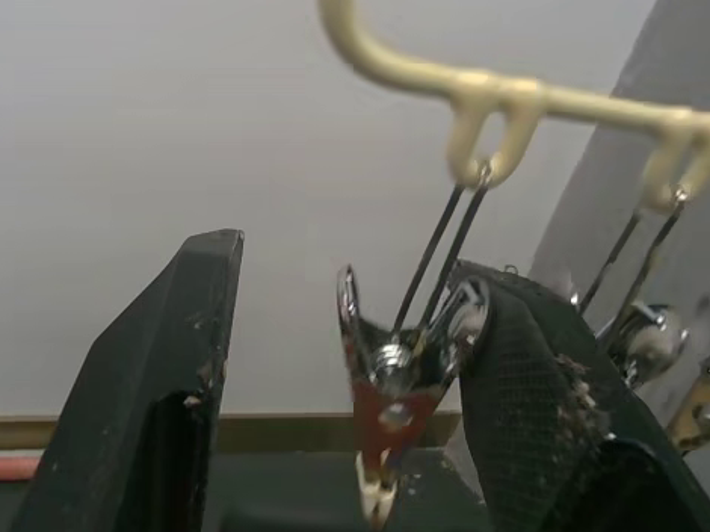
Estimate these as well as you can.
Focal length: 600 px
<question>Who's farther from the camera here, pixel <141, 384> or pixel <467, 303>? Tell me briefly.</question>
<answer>pixel <467, 303></answer>
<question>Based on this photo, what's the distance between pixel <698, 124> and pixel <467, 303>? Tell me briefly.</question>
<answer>Close to 9.5 centimeters.</answer>
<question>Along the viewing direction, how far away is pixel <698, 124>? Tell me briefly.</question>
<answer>Depth: 14.7 centimeters.</answer>
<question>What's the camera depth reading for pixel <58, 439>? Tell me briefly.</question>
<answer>Maybe 6.1 centimeters.</answer>
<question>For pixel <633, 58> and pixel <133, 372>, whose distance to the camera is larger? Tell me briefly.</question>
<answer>Farther: pixel <633, 58></answer>
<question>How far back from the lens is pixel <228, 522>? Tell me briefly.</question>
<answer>It's about 4.9 centimeters away.</answer>
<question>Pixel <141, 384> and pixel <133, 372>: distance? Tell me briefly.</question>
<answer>It comes to 0.3 centimeters.</answer>
